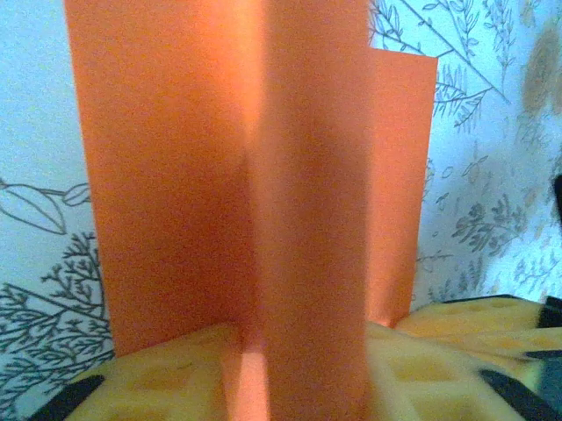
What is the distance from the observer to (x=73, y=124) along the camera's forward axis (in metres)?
0.060

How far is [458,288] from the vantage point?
0.182 m

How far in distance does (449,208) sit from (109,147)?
140 mm

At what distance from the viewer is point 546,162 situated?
22.3 centimetres

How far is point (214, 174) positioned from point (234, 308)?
0.118 feet

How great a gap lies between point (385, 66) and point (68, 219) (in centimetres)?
9.5

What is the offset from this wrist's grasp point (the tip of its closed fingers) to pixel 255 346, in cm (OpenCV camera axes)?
(-1.0, 0.4, 0.3)

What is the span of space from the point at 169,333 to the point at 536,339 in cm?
11.4

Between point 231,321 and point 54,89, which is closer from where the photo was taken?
point 54,89

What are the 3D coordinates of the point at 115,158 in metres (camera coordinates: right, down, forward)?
(-0.032, -0.010, 0.065)

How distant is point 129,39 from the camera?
6.2 centimetres

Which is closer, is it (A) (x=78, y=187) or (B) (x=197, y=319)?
(A) (x=78, y=187)

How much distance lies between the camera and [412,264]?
0.473 feet

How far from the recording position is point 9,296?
0.197ft

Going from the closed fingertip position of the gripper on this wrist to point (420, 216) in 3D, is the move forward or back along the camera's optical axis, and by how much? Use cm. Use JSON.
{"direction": "forward", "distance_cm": 4.6}

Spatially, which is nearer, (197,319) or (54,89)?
(54,89)

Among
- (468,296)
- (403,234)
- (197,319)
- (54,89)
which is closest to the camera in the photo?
(54,89)

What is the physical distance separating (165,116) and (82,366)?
5.5cm

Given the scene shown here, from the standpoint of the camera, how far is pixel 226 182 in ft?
0.262

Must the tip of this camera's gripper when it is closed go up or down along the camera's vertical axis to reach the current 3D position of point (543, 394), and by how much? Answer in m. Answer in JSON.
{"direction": "down", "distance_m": 0.017}

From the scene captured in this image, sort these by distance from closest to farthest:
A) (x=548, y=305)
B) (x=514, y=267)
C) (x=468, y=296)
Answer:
1. (x=548, y=305)
2. (x=468, y=296)
3. (x=514, y=267)

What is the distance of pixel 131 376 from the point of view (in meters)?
0.064

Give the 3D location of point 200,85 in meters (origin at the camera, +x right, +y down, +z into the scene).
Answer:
(-0.017, -0.026, 0.071)

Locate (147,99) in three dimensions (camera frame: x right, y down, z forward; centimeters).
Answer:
(-2.7, -2.2, 6.6)

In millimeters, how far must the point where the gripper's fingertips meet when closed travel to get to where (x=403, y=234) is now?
66

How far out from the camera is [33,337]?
6.4cm

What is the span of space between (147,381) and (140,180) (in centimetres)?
3.9
